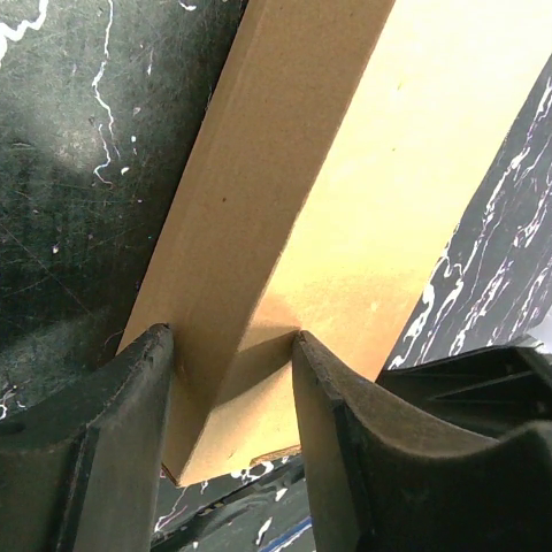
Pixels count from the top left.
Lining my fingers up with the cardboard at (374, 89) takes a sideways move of 1.3 inches right.
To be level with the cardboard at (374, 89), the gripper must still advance 0.9 inches.
